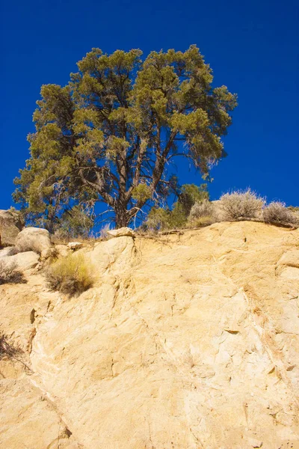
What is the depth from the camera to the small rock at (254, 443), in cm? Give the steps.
Edges: (248, 443), (262, 443)
True size across the line of sight ≈ 18.9 cm
Size in the image = 262 - 248 = 14 px
Focal length ≈ 340 px
Depth = focal length × true size / size in the image = 340 × 18.9 / 14 = 459.0 cm
